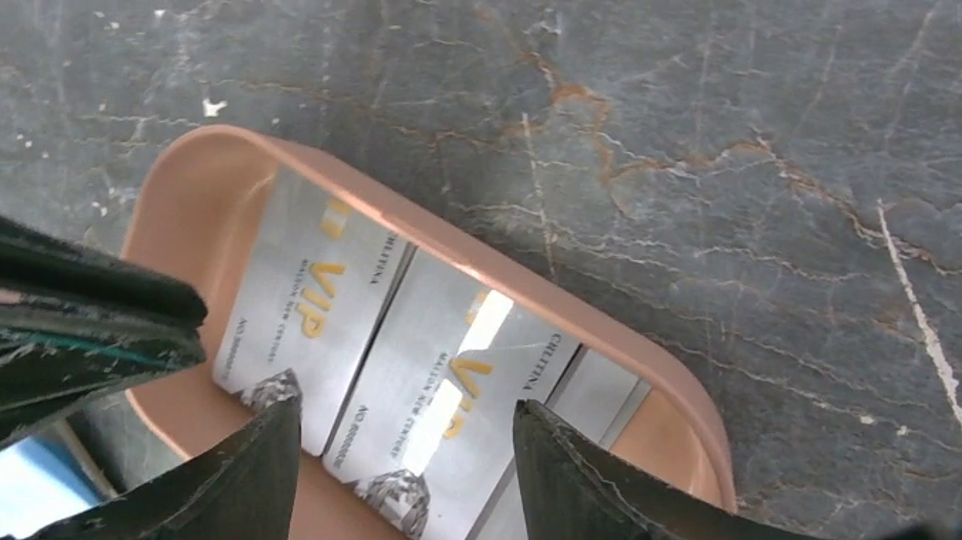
Q: If the hand keeps moving straight where it points, how far until the fingertips are level with the pink oval tray at [196, 199]? No need to be exact.
A: Roughly 82 millimetres ahead of the tips.
Q: How far left/right must the TCP travel to sit in line with the pink oval tray at [196, 199]? No need to be exact.
A: Around 69 millimetres left.
Q: Is the gripper's aim off the credit cards at [409, 384] by no more than 40 millimetres?
A: yes
